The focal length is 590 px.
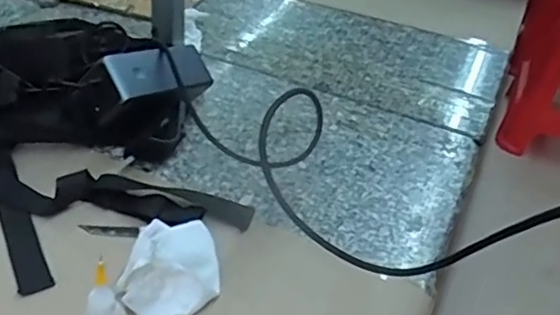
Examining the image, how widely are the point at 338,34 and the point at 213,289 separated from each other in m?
0.495

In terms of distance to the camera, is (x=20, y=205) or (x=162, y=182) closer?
(x=20, y=205)

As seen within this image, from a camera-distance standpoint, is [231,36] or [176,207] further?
[231,36]

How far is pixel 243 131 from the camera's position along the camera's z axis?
2.021 feet

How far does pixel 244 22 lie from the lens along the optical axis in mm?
844

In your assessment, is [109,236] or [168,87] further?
[168,87]

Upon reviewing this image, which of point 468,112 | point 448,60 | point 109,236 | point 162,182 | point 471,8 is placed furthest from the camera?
point 471,8

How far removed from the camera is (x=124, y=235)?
1.562ft

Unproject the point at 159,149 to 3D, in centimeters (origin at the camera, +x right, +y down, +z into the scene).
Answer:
(-11.6, -0.7, 55.9)

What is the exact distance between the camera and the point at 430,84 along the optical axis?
74.2 centimetres

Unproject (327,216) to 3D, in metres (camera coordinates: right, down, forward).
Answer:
(0.042, 0.052, 0.528)

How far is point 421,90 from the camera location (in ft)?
2.382

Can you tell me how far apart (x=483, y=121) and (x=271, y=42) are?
0.947 ft

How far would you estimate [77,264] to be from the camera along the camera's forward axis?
1.469ft

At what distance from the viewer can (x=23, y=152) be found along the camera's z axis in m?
0.528

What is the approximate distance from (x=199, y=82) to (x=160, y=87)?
0.060 meters

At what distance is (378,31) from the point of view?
84.9 cm

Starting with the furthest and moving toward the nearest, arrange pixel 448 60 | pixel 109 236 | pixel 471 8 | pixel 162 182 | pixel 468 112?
pixel 471 8, pixel 448 60, pixel 468 112, pixel 162 182, pixel 109 236

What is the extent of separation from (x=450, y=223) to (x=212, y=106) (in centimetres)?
27.5

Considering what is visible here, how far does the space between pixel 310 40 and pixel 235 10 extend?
134 mm

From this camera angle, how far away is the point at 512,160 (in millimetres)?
1850

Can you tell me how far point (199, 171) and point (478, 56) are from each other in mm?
443

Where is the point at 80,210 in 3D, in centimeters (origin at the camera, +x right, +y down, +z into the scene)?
(-17.2, 4.5, 49.3)
